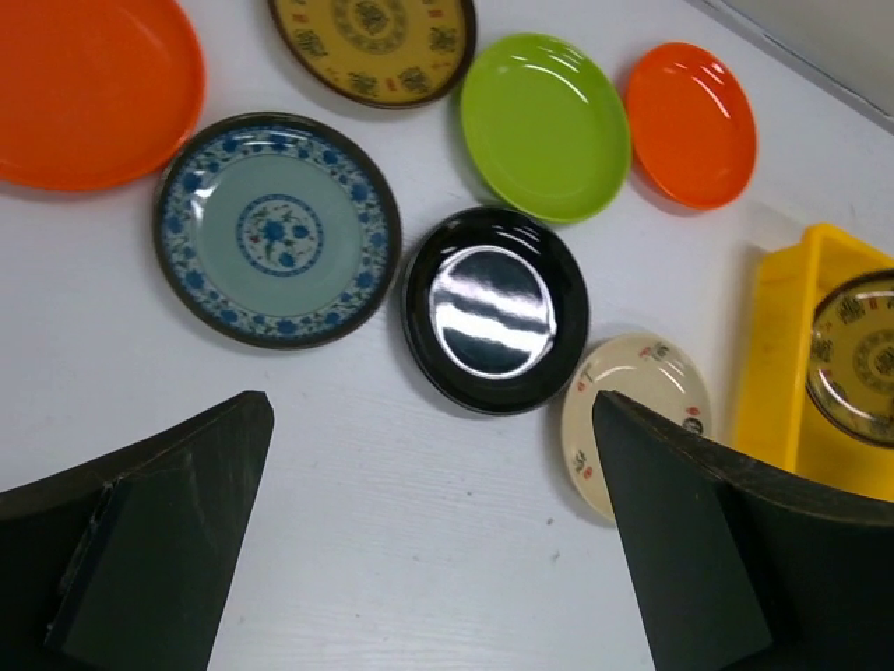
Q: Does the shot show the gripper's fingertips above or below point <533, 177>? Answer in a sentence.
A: In the shot, the gripper's fingertips are below point <533, 177>.
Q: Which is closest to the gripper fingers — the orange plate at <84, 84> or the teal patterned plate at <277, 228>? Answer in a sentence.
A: Of the teal patterned plate at <277, 228> and the orange plate at <84, 84>, the fingertips are closer to the teal patterned plate.
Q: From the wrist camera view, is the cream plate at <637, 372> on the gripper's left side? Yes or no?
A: No.
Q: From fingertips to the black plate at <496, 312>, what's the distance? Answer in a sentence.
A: The gap between the jaw tips and the black plate at <496, 312> is about 26.0 centimetres.
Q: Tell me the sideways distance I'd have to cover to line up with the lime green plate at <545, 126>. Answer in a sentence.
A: For the fingers to line up with the lime green plate at <545, 126>, the hand should shift 8.1 centimetres to the right.
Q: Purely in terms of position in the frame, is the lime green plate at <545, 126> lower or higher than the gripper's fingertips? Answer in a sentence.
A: In the frame, the lime green plate at <545, 126> appears higher than the gripper's fingertips.
